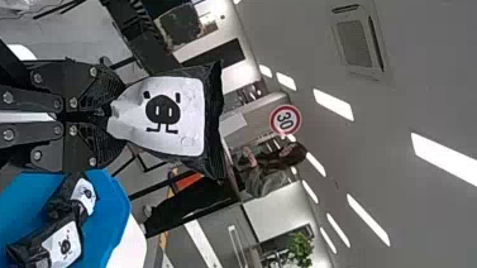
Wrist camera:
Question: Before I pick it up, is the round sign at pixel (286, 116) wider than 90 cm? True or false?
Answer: false

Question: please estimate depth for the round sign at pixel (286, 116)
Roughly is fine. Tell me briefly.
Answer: From the lens, the round sign at pixel (286, 116) is about 388 cm away.

